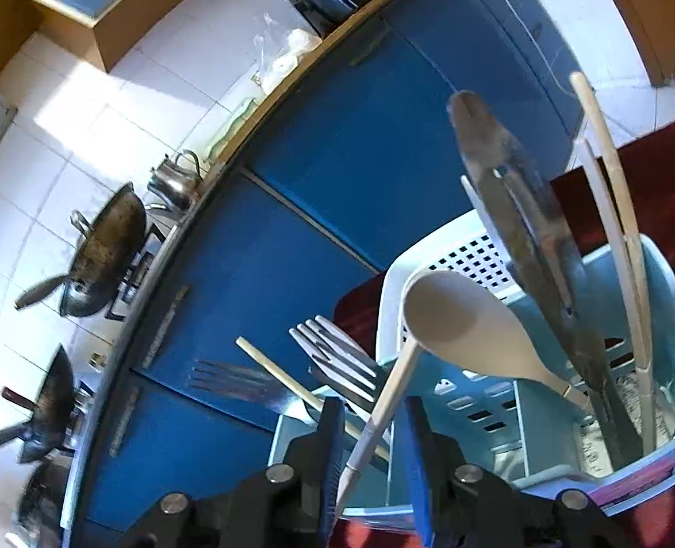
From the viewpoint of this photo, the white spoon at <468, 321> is 11 cm away.
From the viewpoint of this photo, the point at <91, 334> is 88 cm away.
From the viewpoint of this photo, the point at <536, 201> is 9 cm away.
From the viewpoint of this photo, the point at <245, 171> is 57 cm away.
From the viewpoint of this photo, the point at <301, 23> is 80 cm away.
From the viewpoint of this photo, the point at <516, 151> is 8 cm away.
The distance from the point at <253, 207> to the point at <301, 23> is 63 cm.
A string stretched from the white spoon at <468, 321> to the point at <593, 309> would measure 5 cm.
